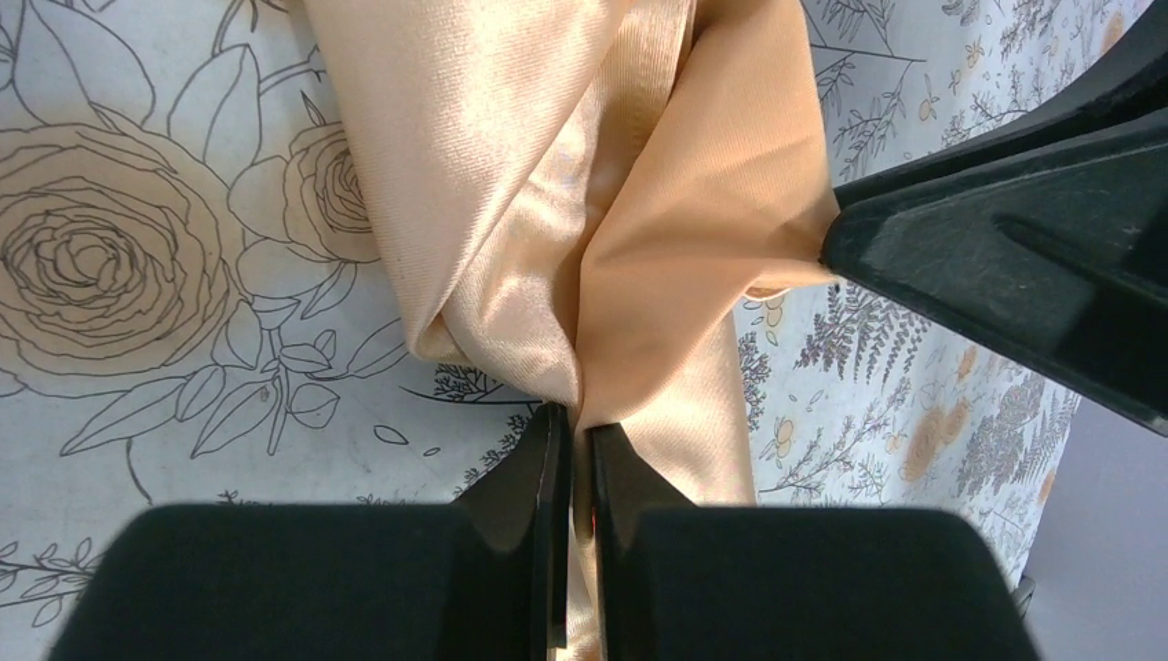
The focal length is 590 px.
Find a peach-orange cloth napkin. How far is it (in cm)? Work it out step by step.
Pixel: (590, 150)
Edges: (380, 252), (818, 252)
Apparent size = 818 - 380 = 438 px
Real size ≈ 9.2 cm
Depth = focal length · real size / apparent size = 590 · 9.2 / 438 = 12.4 cm
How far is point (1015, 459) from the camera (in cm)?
47.1
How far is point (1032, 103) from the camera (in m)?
0.302
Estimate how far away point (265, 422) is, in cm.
11.0
